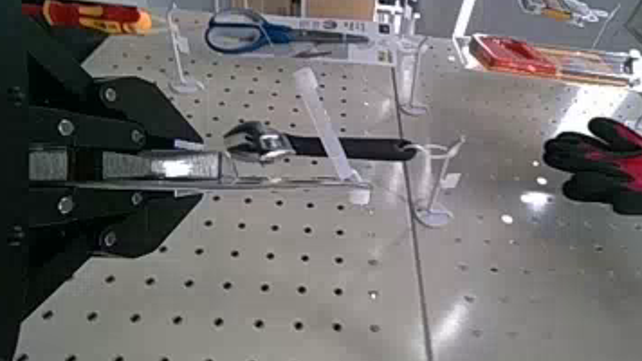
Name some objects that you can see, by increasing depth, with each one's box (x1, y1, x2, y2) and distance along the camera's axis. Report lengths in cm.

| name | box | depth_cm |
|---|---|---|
| white pegboard hook | [406, 135, 467, 227] | 38.1 |
| blue scissors | [206, 9, 370, 54] | 42.2 |
| white pegboard hook | [166, 4, 204, 94] | 47.3 |
| white pegboard hook | [397, 36, 429, 116] | 54.6 |

